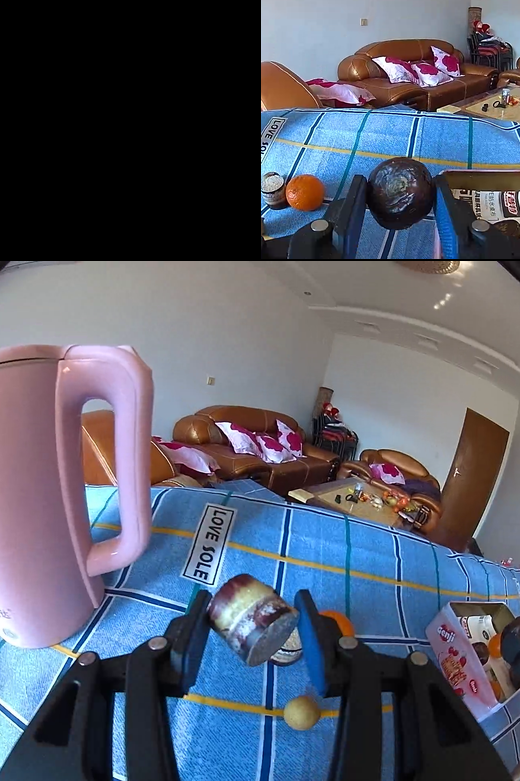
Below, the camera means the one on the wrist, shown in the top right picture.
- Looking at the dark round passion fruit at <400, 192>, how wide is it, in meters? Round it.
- 0.03 m
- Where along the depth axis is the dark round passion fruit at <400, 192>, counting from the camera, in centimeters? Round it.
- 10 cm
